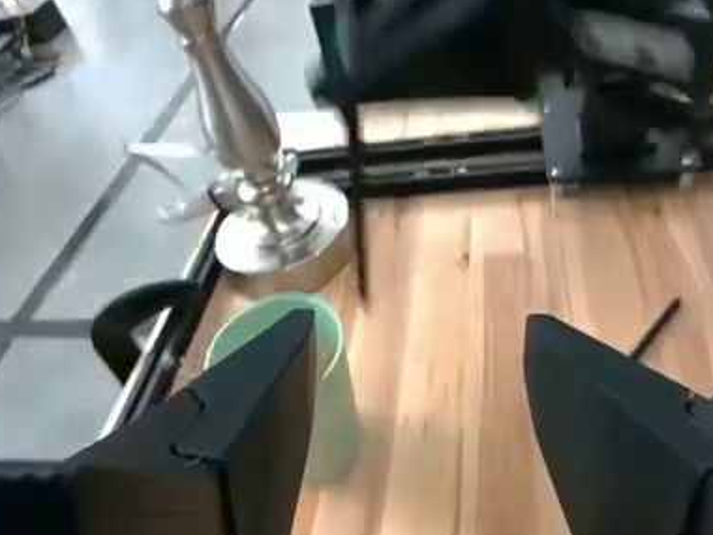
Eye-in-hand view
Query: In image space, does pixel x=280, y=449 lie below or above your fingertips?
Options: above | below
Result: below
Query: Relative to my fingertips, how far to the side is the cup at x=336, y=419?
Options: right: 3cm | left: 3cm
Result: left: 3cm
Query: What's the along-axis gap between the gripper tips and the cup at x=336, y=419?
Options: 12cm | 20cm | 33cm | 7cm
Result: 20cm
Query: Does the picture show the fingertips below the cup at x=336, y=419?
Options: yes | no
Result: no
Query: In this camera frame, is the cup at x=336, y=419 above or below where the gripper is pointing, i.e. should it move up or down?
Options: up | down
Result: down
